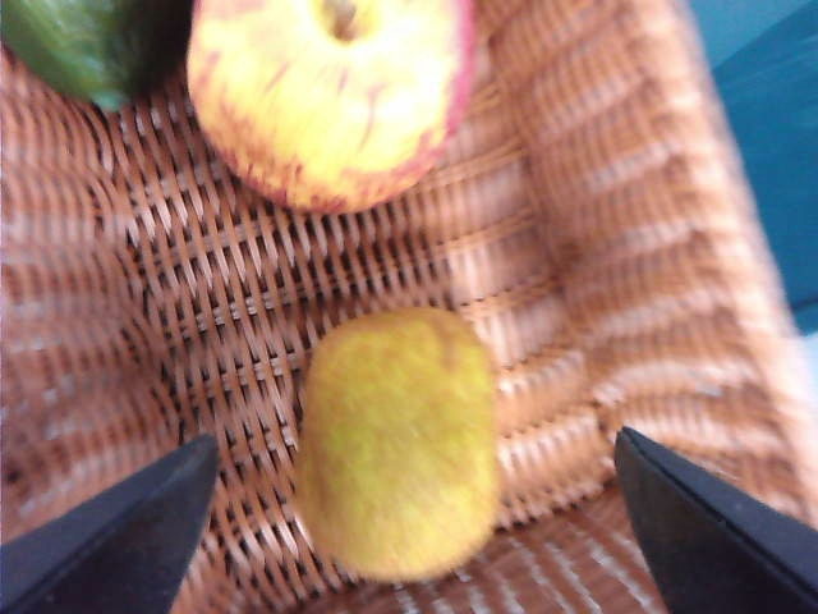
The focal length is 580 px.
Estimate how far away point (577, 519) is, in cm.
18.8
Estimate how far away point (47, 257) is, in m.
0.156
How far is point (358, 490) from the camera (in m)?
0.139
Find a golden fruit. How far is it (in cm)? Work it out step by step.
Location: (398, 441)
Edges: (397, 308), (397, 581)
Apparent size = 581 - 308 = 273 px
True size: about 6.8 cm
Distance from the camera = focal length * true size / apparent size = 580 * 6.8 / 273 = 14.4 cm
